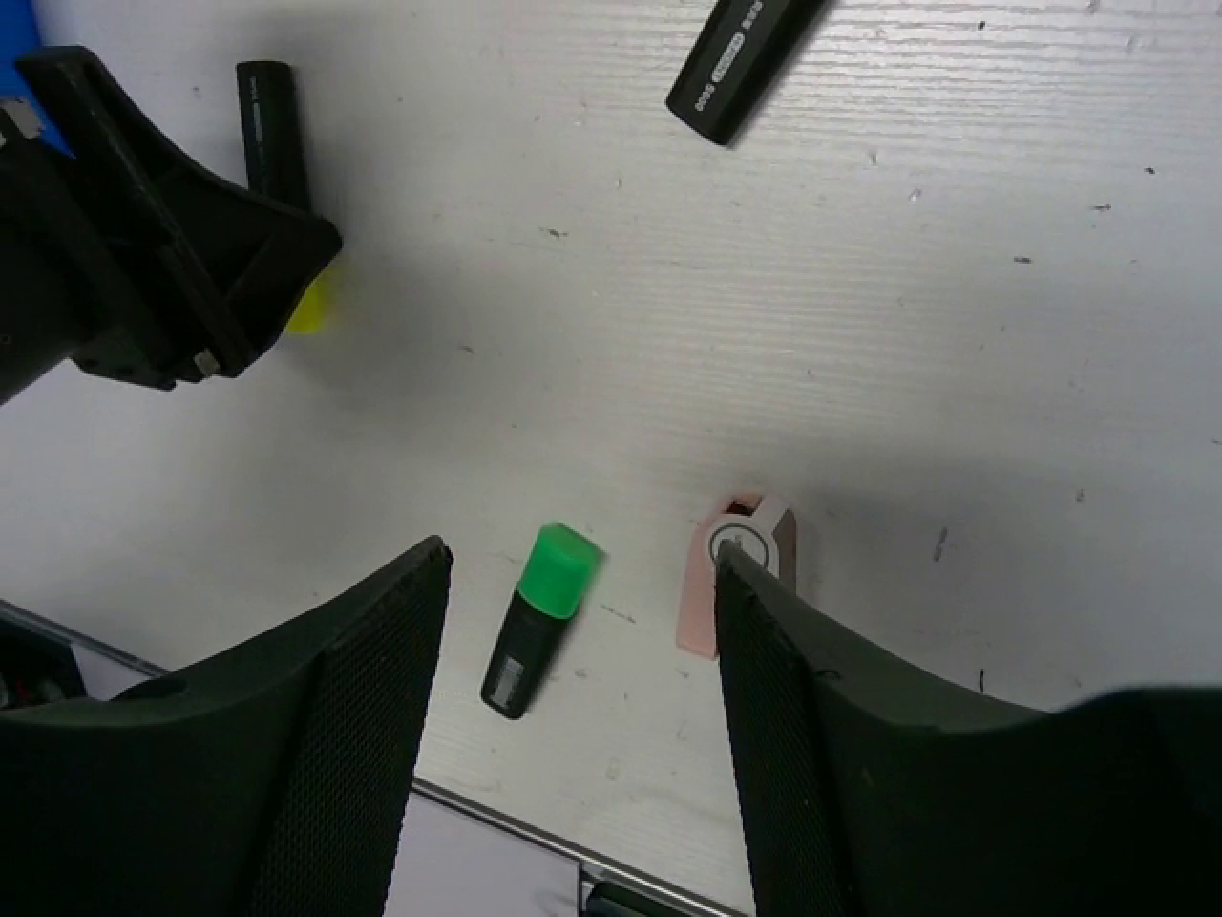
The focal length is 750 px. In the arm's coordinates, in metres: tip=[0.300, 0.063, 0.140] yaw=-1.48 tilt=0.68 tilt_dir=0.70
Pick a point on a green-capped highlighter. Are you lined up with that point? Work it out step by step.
Green-capped highlighter: pixel (537, 619)
Where the gripper would land if lowered vertically: (752, 402)
Offset right in the image ≈ -0.081 m
Offset up in the image ≈ -0.101 m
Image right, in the arm's axes = (cos(yaw), sin(yaw)) = (cos(-1.48), sin(-1.48)) = (0.091, -0.996)
Image up, in the arm's axes = (-sin(yaw), cos(yaw)) = (0.996, 0.091)
Move = offset right × image right + offset up × image up = -0.081 × (0.091, -0.996) + (-0.101) × (0.996, 0.091) = (-0.108, 0.071) m
New position = tip + move = (0.300, 0.063) + (-0.108, 0.071) = (0.192, 0.134) m
Distance to move = √((-0.108)² + 0.071²) = 0.129 m
Lined up (within 0.02 m)? 0.129 ≥ 0.02, so no
